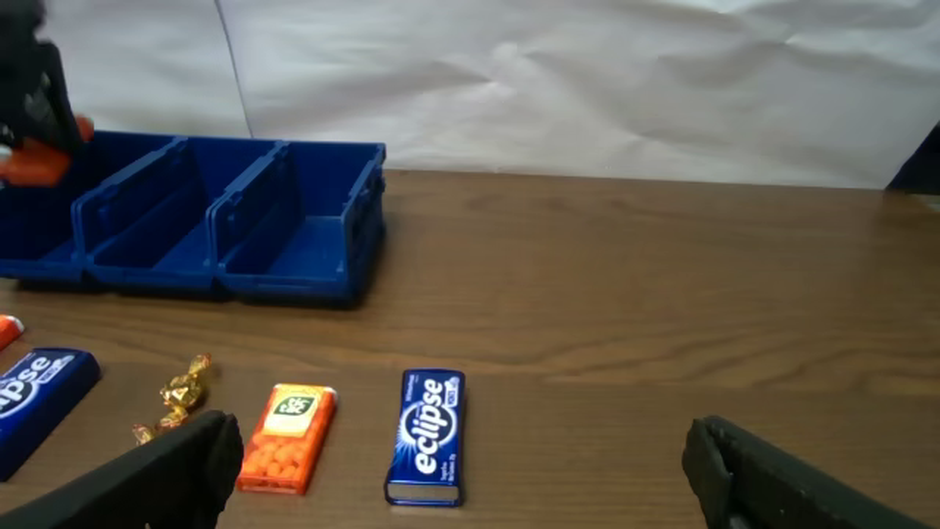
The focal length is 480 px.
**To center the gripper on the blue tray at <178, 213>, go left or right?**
Confirmed: left.

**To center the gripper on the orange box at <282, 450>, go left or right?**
Confirmed: left.

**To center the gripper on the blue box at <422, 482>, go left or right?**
Confirmed: left.

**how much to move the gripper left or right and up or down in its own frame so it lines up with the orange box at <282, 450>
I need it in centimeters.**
You'd move 10.2 centimeters to the left and 13.6 centimeters down.

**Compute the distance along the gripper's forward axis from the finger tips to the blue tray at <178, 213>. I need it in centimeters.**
Something like 33.9 centimeters.

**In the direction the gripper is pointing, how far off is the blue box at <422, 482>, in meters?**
0.087 meters ahead.

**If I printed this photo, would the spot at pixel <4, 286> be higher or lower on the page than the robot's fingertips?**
The spot at pixel <4, 286> is higher in the photo.

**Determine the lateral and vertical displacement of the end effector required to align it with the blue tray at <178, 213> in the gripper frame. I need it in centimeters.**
The alignment correction needed for the blue tray at <178, 213> in the end effector's frame is 27.6 centimeters to the left and 9.3 centimeters down.

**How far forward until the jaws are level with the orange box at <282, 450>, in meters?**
About 0.107 meters, forward only.

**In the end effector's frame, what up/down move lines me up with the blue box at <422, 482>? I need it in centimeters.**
The up/down offset of the blue box at <422, 482> from the tool axis, in gripper coordinates, is 13.4 centimeters down.

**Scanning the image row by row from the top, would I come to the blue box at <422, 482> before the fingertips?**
No.

